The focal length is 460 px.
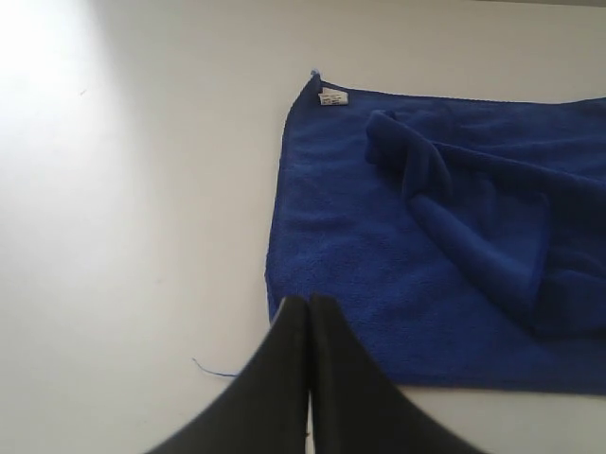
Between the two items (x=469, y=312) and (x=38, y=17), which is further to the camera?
(x=38, y=17)

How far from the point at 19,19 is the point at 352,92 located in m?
0.390

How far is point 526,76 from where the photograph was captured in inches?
18.72

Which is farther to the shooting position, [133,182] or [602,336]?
[133,182]

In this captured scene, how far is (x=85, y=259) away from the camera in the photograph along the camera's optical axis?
281 mm

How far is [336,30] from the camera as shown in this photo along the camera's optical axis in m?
0.538

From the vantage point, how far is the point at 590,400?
0.765 feet

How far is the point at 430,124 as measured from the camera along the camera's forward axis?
0.401 meters

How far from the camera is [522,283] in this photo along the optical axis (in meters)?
0.282

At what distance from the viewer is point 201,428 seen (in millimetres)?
65

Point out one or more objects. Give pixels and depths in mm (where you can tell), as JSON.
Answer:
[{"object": "white tag", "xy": [331, 97], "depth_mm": 418}, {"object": "loose blue thread", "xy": [226, 375]}]

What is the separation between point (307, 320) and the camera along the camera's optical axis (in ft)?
0.328

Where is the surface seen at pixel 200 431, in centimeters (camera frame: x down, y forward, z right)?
(3.1, 6.4, -1.4)

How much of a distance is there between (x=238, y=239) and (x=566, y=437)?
7.93 inches

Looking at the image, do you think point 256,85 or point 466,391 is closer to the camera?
point 466,391

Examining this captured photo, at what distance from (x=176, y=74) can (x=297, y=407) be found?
1.412 feet

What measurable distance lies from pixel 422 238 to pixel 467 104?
0.607 feet

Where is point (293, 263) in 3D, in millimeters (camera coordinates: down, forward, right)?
(35, 282, -5)
